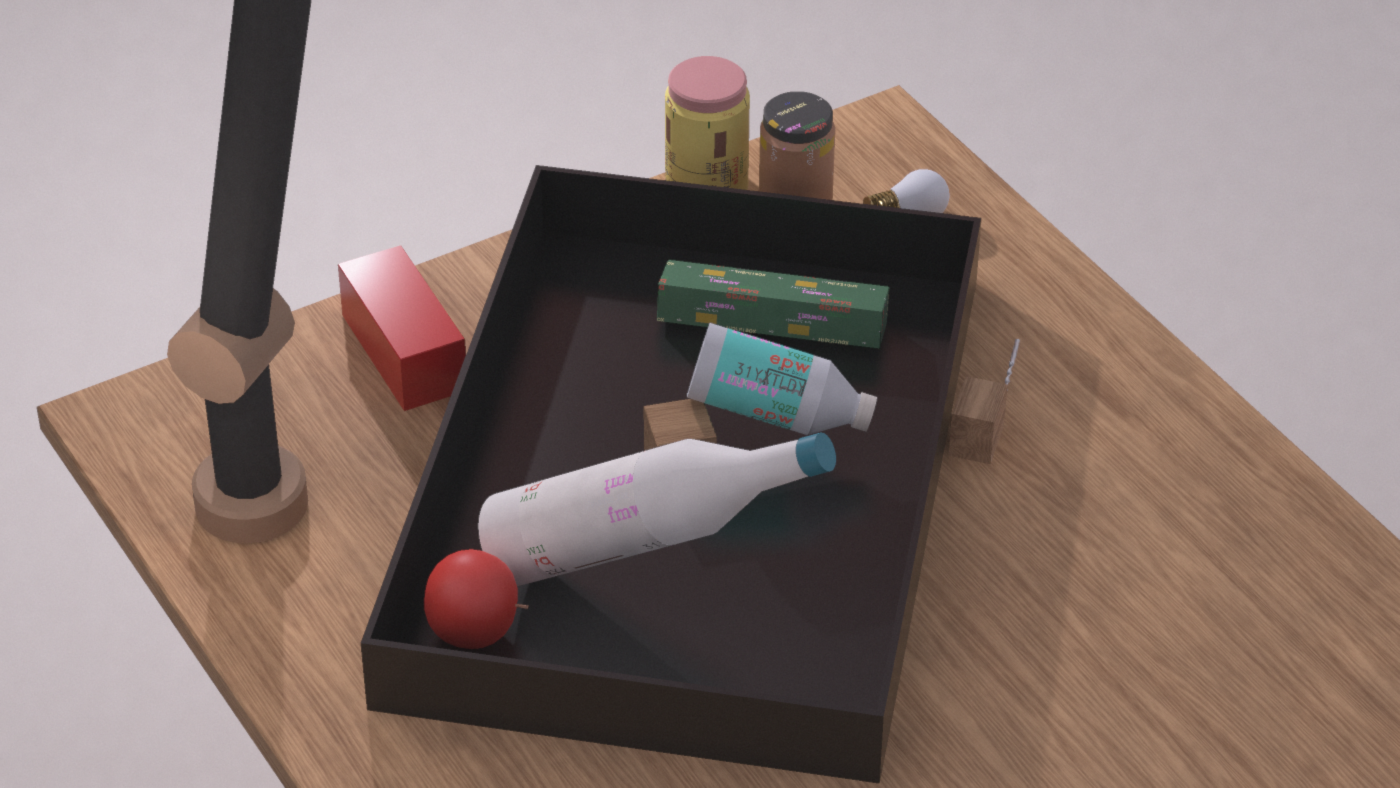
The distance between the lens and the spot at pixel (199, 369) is 2.53 meters.
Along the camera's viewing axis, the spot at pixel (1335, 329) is 3.80 meters out.
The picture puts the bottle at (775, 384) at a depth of 2.65 meters.
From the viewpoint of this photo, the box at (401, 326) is 2.75 meters away.
